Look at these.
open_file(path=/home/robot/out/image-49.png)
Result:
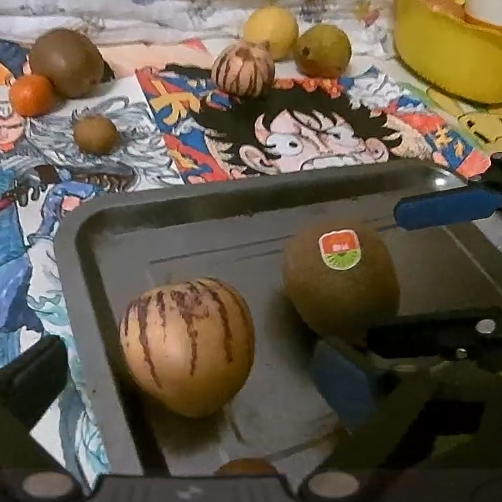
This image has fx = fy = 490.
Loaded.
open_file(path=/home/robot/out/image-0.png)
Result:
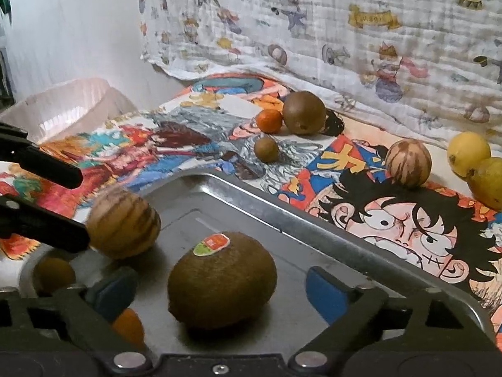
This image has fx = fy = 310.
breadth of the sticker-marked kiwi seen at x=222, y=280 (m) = 0.063
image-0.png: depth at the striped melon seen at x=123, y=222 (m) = 0.203
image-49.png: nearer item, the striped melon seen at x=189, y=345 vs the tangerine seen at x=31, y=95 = striped melon
